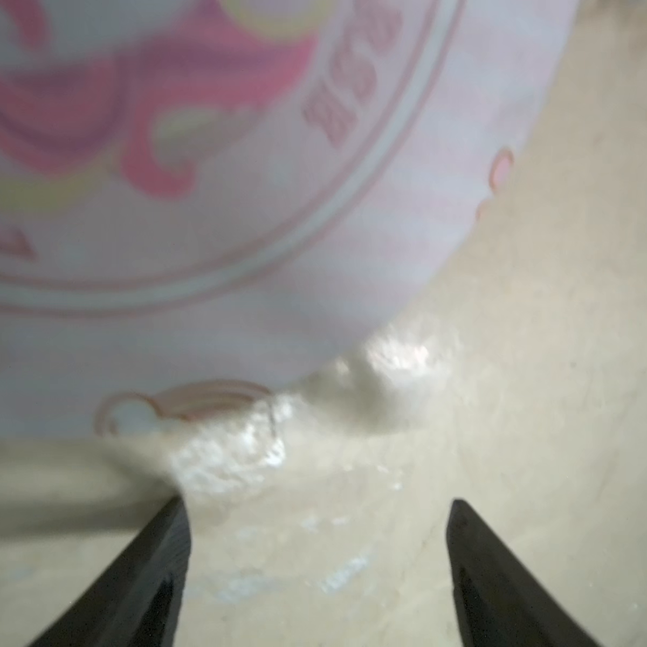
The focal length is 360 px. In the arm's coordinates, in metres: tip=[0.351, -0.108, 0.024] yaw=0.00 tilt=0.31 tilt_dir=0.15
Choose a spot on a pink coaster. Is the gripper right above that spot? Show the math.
Pink coaster: pixel (162, 235)
Spot straight below the gripper: (325, 498)
Gap right in the image ≈ -0.029 m
Gap up in the image ≈ 0.072 m
Image right, in the arm's axes = (cos(yaw), sin(yaw)) = (cos(0.00), sin(0.00)) = (1.000, 0.000)
Image up, in the arm's axes = (-sin(yaw), cos(yaw)) = (0.000, 1.000)
Move = gap right × image right + gap up × image up = -0.029 × (1.000, 0.000) + 0.072 × (0.000, 1.000) = (-0.029, 0.072) m
Target = tip + move = (0.351, -0.108) + (-0.029, 0.072) = (0.322, -0.036) m
Distance to move = √((-0.029)² + 0.072²) = 0.078 m
Lined up (within 0.02 m)? 0.078 ≥ 0.02, so no
